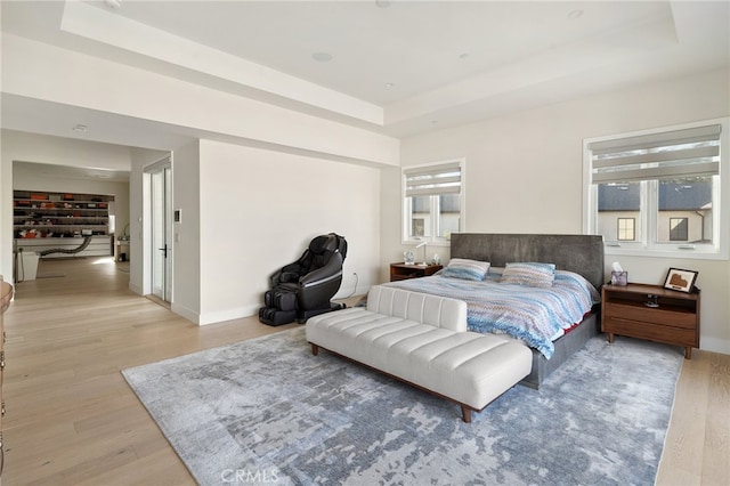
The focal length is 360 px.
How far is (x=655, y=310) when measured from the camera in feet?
11.5

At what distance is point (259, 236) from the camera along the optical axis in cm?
514

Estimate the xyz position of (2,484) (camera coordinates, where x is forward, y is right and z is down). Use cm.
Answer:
(176, -177, 118)

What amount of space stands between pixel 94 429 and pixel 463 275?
3839 mm

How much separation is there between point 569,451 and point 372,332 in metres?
1.50

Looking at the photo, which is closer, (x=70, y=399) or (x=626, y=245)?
(x=70, y=399)

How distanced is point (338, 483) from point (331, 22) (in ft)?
11.5

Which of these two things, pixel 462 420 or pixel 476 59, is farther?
pixel 476 59

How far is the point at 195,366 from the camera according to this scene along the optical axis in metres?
3.22

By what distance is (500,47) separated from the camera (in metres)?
3.68

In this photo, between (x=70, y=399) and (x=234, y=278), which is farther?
(x=234, y=278)

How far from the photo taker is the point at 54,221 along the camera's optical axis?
40.3 ft

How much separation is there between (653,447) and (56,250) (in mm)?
14756

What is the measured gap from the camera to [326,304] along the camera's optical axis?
5.03m

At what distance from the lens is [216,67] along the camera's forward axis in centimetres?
374

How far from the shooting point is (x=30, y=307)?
5.38 meters

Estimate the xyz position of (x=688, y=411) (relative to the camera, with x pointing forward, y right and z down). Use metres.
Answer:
(2.46, 2.21, 1.15)

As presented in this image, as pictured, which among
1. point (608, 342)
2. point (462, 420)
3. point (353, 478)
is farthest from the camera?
point (608, 342)

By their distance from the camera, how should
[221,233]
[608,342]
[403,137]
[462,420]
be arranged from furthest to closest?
1. [403,137]
2. [221,233]
3. [608,342]
4. [462,420]

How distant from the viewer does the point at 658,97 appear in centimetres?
384

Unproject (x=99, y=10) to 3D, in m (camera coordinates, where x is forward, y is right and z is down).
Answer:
(3.02, -2.23, -1.95)

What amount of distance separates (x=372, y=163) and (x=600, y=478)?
17.3 ft

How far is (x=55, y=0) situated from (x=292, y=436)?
3.37 meters
